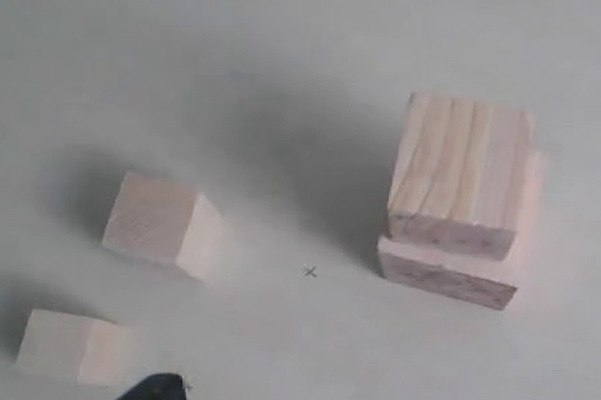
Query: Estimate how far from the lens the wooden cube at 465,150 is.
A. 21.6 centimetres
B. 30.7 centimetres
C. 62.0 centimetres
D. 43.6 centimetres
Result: B
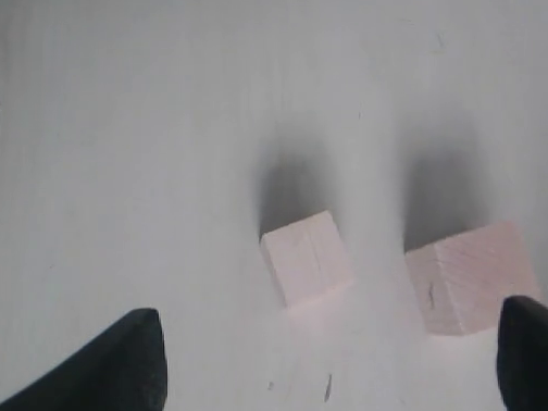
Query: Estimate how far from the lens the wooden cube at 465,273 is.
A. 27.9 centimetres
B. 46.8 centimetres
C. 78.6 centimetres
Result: A
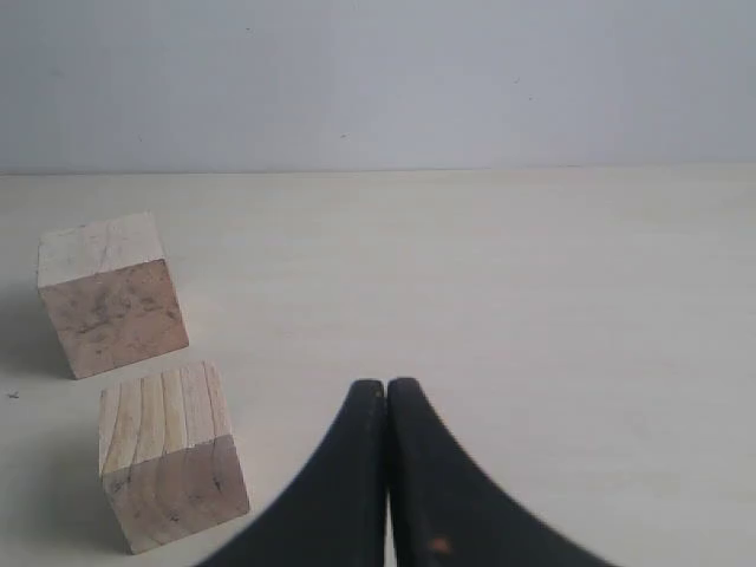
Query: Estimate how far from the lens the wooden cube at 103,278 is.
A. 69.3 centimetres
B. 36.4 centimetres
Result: B
